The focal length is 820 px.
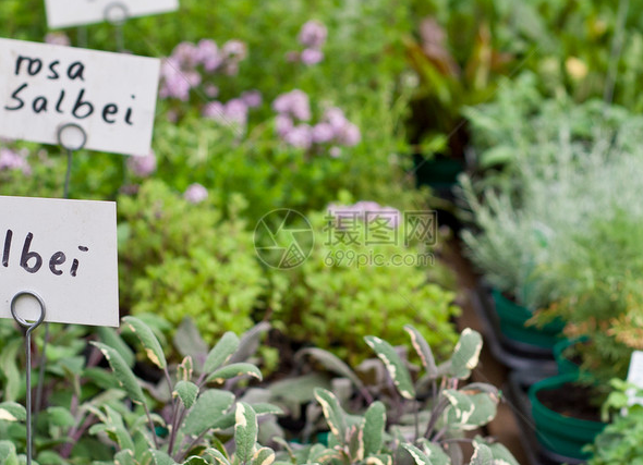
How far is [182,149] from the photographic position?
2278 millimetres

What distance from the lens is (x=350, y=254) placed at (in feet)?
6.07

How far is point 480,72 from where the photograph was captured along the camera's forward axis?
10.8 ft

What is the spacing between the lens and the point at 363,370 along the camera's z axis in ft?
5.35

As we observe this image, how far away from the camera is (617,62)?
3.41 meters

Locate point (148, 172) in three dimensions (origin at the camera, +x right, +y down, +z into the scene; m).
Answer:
(-0.44, -0.15, 2.11)

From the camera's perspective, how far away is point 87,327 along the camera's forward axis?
5.75 feet

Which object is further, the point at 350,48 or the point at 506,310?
the point at 350,48

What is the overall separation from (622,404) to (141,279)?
102 cm

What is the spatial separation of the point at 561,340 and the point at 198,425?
1.26 m

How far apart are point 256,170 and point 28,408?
3.77ft

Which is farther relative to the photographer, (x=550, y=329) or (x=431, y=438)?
(x=550, y=329)

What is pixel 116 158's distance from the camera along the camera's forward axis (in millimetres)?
2277

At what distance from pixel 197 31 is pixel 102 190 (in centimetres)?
95

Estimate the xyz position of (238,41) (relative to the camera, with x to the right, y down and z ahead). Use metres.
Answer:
(-0.26, -0.61, 2.62)

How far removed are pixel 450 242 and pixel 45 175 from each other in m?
1.52

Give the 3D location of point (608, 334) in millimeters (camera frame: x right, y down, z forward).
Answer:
(628, 224, 1772)

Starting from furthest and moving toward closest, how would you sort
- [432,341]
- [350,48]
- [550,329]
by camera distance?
[350,48]
[550,329]
[432,341]

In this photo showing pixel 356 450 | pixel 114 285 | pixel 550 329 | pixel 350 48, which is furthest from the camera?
pixel 350 48

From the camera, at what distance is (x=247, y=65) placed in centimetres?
288

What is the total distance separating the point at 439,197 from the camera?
298 cm

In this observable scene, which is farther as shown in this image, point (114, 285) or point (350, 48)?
point (350, 48)

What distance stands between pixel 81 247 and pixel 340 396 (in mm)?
705
